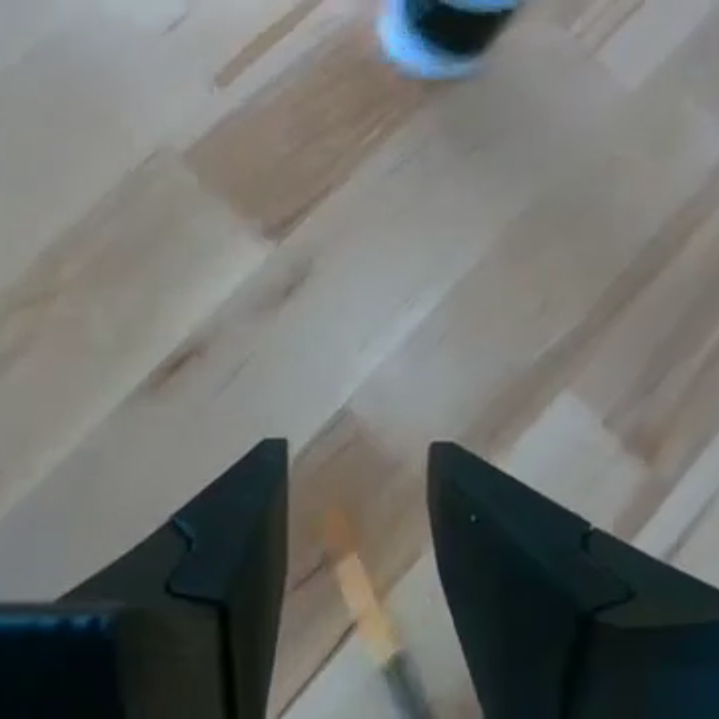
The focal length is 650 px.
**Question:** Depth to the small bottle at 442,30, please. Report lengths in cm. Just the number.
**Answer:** 17.6

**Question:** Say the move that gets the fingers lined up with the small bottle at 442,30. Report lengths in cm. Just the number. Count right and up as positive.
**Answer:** (2.9, 8.1)

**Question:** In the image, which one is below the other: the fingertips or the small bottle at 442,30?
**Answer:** the fingertips

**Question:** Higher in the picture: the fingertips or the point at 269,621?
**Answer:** the fingertips

